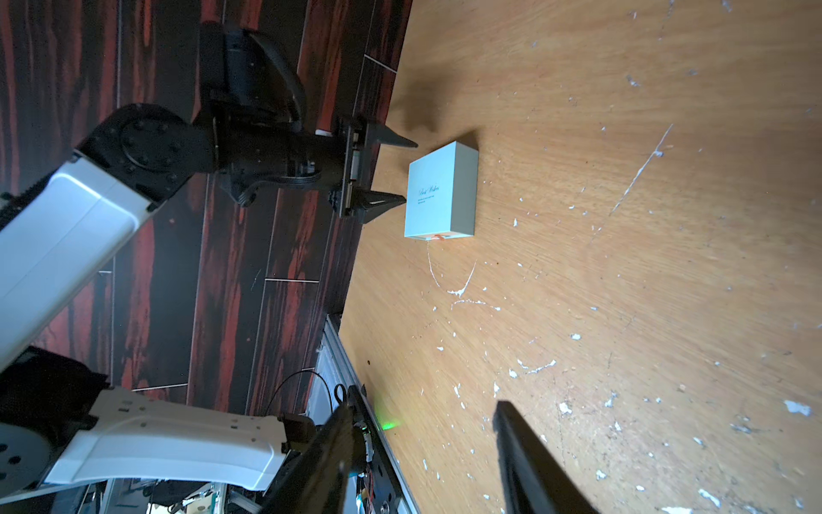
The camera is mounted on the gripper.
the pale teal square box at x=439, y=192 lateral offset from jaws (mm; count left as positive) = -27
